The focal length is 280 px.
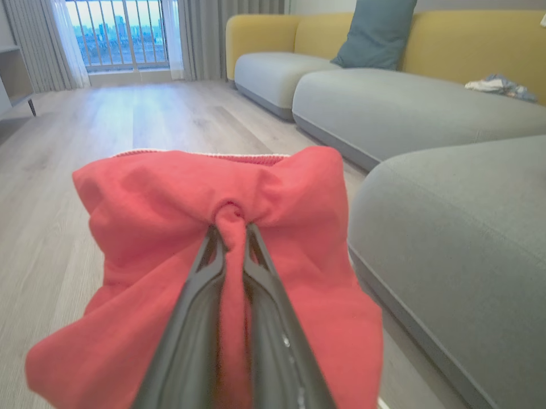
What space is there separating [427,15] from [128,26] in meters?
3.019

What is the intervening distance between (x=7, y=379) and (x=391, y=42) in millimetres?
2106

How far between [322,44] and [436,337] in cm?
238.0

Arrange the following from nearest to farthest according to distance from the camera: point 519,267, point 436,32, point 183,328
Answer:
point 183,328 → point 519,267 → point 436,32

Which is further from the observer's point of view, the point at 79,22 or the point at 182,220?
the point at 79,22

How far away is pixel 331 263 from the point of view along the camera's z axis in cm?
12.6

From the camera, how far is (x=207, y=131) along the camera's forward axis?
68.14 inches

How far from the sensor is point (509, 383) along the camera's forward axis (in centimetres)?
40.0

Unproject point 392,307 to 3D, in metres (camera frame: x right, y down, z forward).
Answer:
(0.248, 0.218, 0.621)

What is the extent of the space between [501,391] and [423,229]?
9.74 inches

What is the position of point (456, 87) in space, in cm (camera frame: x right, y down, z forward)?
(76.0, -48.9, 121.1)

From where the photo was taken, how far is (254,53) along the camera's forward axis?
8.014 ft

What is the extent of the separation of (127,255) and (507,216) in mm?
506

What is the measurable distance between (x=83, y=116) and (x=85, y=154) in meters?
0.850

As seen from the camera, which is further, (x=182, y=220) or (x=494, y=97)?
(x=494, y=97)

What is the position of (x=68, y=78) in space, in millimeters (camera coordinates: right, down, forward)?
(-2223, -1376, 2724)

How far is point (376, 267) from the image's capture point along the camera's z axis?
2.067 feet

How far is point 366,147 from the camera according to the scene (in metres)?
1.243

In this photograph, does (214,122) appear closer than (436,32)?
No

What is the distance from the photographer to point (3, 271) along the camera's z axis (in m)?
0.697

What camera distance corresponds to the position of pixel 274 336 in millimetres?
60

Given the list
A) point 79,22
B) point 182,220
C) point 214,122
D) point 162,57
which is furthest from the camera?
point 162,57

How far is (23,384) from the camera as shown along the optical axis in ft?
1.581
